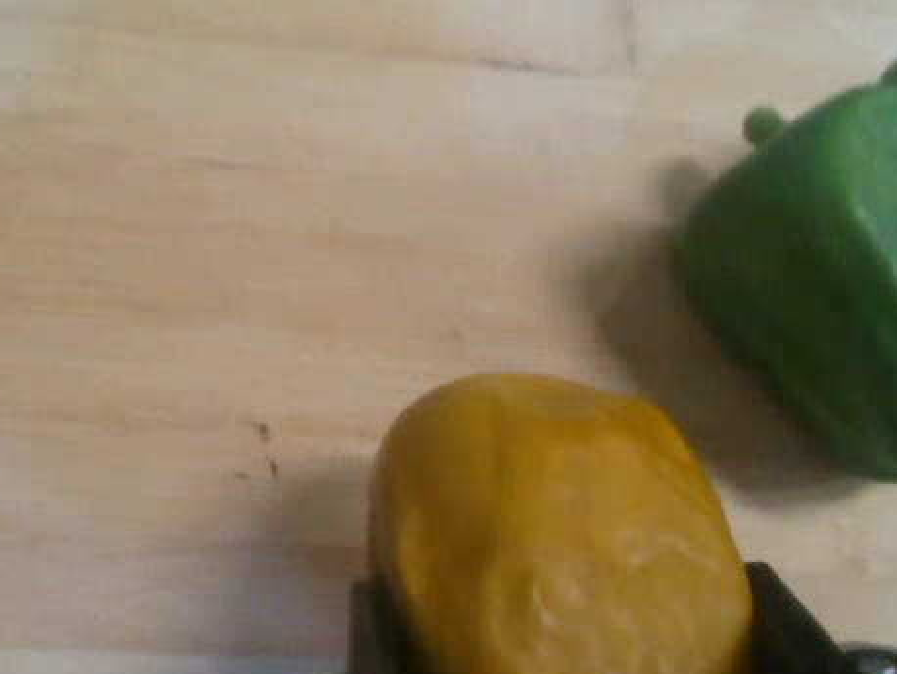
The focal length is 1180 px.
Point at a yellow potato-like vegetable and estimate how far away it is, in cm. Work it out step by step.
Position in the image: (555, 555)
Edges: (398, 605), (746, 586)
Size in the image = sqrt((746 - 398)^2 + (605 - 586)^2) = 349 px
Actual size ≈ 4.8 cm
Distance from the camera = focal length * actual size / size in the image = 1180 * 4.8 / 349 = 16.2 cm
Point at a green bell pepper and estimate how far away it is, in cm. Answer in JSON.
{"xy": [825, 255], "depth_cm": 22.5}
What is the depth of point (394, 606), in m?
0.17
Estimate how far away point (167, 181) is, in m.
0.27
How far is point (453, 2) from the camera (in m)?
0.29
